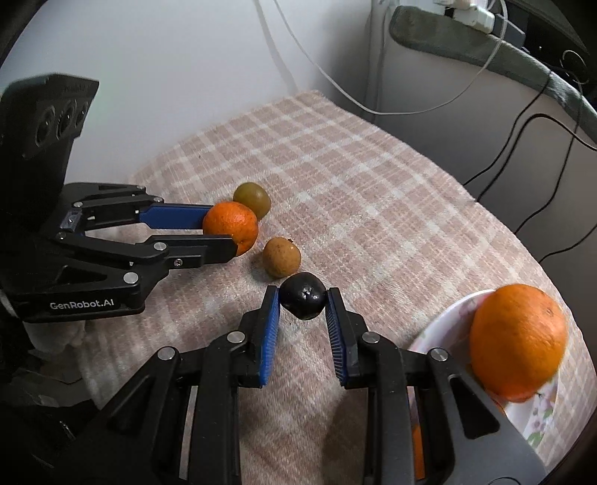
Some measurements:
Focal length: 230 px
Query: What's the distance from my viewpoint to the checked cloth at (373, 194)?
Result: 21 centimetres
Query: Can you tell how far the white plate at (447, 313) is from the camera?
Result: 11 centimetres
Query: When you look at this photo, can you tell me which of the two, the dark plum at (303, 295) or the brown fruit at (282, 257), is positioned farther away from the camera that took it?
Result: the brown fruit
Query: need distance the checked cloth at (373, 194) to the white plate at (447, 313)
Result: 13 centimetres
